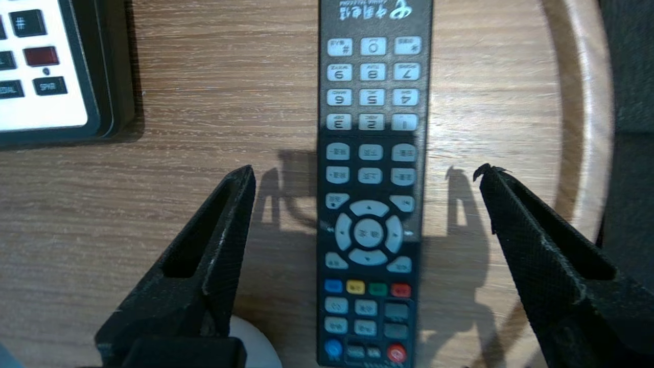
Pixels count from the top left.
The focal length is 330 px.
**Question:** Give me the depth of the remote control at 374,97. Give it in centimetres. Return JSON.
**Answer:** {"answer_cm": 14.4}

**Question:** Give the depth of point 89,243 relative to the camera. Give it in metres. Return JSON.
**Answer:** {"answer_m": 0.193}

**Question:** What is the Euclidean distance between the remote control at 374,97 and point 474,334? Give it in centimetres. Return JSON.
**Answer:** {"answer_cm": 13.0}

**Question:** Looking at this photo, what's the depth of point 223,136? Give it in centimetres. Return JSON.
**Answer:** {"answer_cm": 17.7}

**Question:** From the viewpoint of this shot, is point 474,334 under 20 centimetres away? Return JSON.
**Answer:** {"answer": true}

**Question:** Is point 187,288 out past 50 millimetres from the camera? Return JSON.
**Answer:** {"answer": true}

